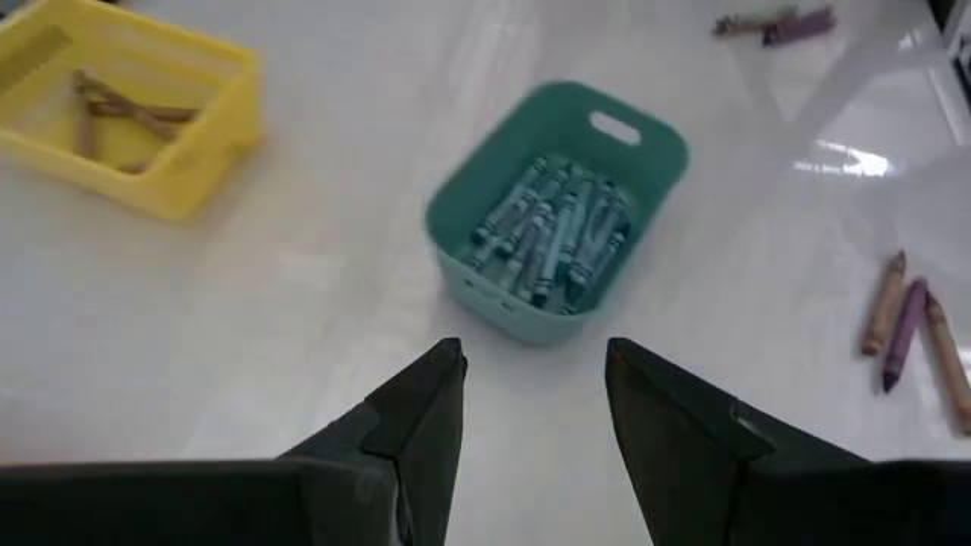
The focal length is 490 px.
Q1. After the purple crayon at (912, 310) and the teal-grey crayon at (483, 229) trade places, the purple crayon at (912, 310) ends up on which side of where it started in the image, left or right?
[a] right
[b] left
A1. b

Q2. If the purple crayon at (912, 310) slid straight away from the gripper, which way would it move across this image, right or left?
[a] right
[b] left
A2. a

